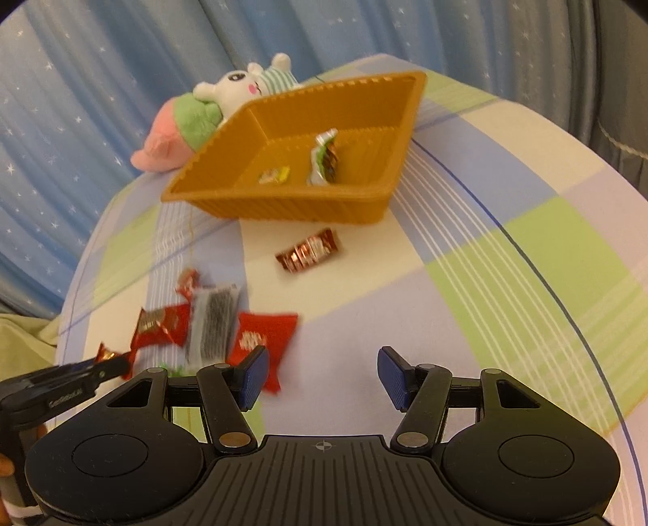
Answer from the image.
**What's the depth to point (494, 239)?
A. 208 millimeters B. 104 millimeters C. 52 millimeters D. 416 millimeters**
A

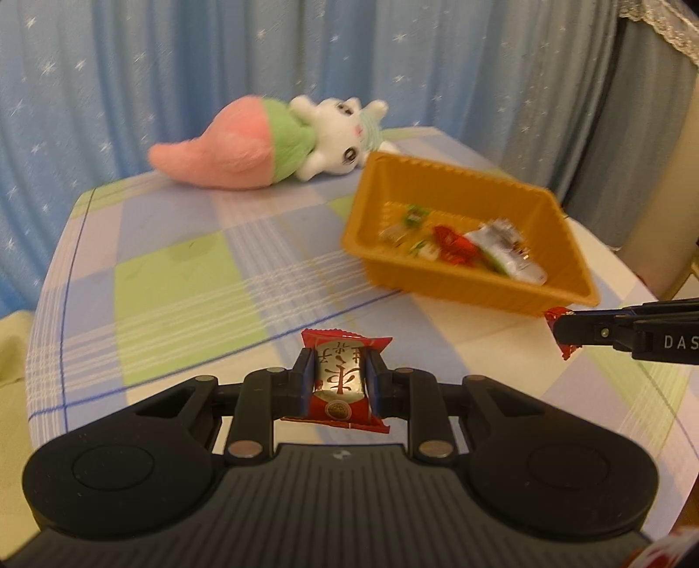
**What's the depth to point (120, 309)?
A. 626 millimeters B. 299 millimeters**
B

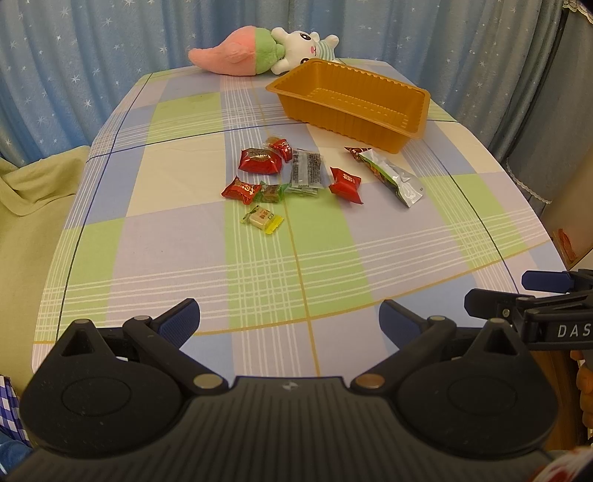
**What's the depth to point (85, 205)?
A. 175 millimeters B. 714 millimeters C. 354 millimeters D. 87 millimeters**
C

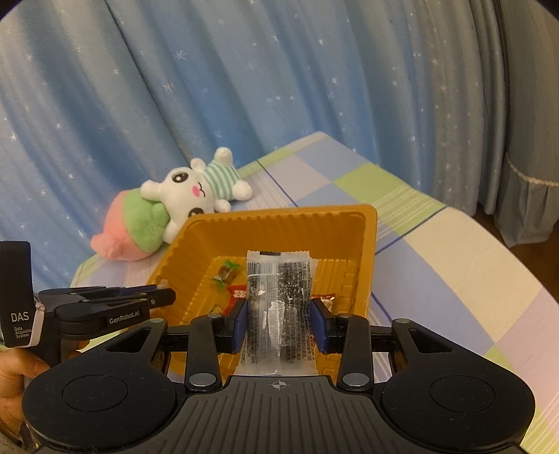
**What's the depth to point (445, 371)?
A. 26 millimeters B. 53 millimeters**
B

